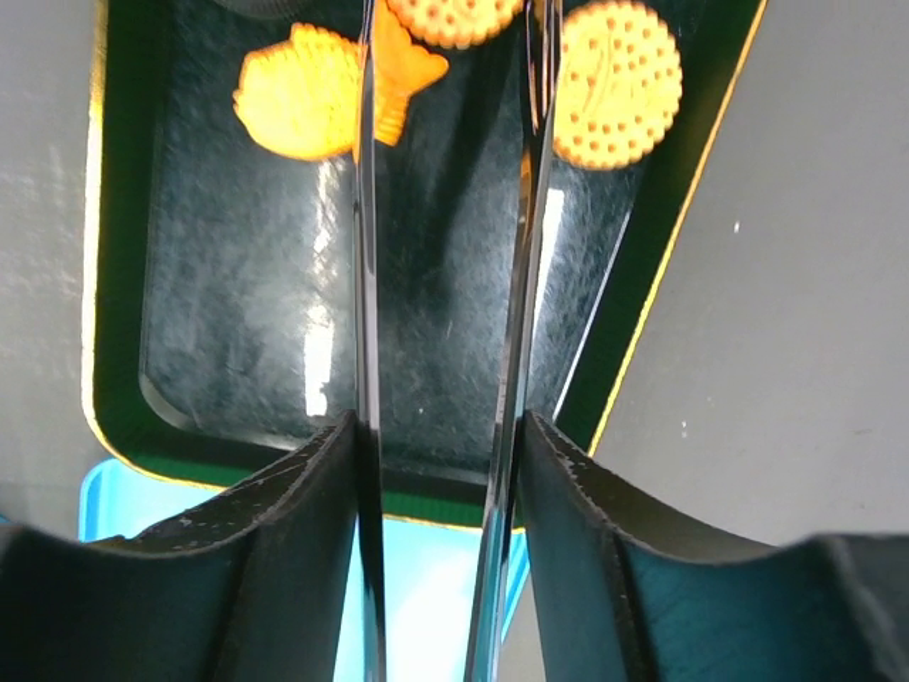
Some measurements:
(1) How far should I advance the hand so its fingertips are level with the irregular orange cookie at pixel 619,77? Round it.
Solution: Still 4 inches.
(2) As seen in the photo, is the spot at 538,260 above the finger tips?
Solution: Yes.
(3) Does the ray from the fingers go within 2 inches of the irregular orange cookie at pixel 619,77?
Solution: No
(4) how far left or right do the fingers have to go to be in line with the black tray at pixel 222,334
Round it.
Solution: Close to 3 inches to the left.
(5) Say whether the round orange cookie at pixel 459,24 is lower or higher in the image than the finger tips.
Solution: In the image, the round orange cookie at pixel 459,24 appears higher than the finger tips.
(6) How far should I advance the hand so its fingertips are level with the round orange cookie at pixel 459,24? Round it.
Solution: That'd be 4 inches.
